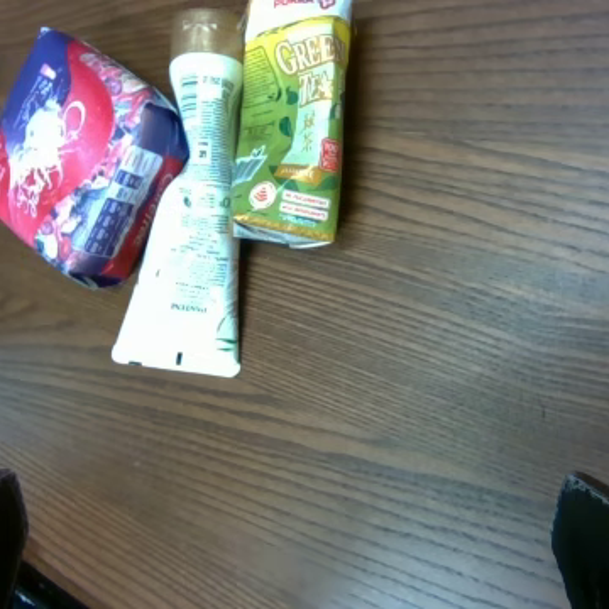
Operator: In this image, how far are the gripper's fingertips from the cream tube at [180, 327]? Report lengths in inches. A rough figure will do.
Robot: 10
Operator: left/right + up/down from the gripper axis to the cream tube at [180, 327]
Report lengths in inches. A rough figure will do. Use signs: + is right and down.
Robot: [-3, 3]
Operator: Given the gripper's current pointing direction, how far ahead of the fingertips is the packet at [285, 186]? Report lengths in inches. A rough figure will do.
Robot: 8
